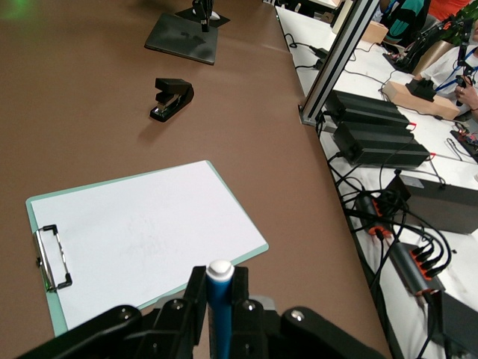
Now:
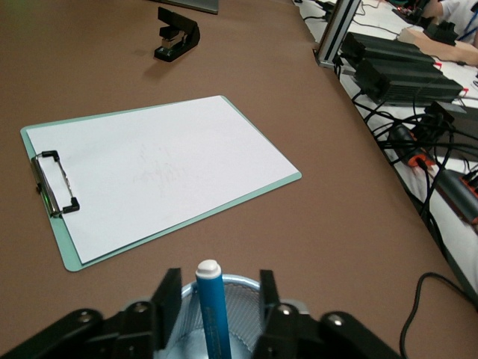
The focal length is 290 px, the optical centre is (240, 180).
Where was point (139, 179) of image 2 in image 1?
[125, 253]
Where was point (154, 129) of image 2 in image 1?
[142, 198]
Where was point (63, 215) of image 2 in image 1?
[58, 290]
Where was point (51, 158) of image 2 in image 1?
[51, 231]
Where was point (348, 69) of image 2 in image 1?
[330, 126]
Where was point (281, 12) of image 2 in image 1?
[275, 60]
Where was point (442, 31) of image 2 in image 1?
[422, 88]
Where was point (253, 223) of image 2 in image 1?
hidden
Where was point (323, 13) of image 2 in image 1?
[315, 60]
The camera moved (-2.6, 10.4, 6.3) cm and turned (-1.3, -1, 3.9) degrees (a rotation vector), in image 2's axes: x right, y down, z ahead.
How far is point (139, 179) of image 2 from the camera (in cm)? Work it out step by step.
Match in image 1: (125, 253)
Lens distortion: small
Corrected for the turn = (125, 253) rotated by (1.3, 1, -3.9) degrees = (136, 253)
Shift in y = 253 - 179 = 74 px
Pixels from centre = 253 - 180 = 73 px
Depth = (focal length * move down - pixels from centre * move ahead) / shift = (290 * 10.4 - 73 * 6.3) / 74 = (3016 - 459.9) / 74 = 2556.1 / 74 = 34.5 cm
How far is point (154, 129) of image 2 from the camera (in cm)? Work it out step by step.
Match in image 1: (142, 198)
Lens distortion: small
Corrected for the turn = (142, 198) rotated by (1.3, 1, -3.9) degrees = (149, 198)
Shift in y = 198 - 129 = 69 px
Pixels from centre = 198 - 180 = 18 px
Depth = (focal length * move down - pixels from centre * move ahead) / shift = (290 * 10.4 - 18 * 6.3) / 69 = (3016 - 113.4) / 69 = 2902.6 / 69 = 42.1 cm
